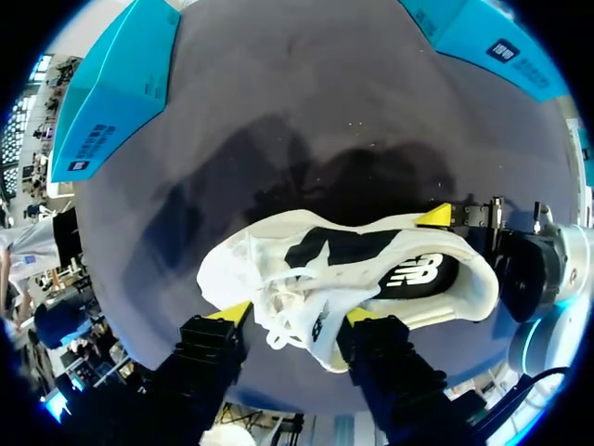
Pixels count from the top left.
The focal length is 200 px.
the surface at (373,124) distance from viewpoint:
18 cm
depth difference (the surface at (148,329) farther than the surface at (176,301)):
5 cm
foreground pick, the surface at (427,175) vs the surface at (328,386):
the surface at (427,175)
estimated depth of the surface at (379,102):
17 cm
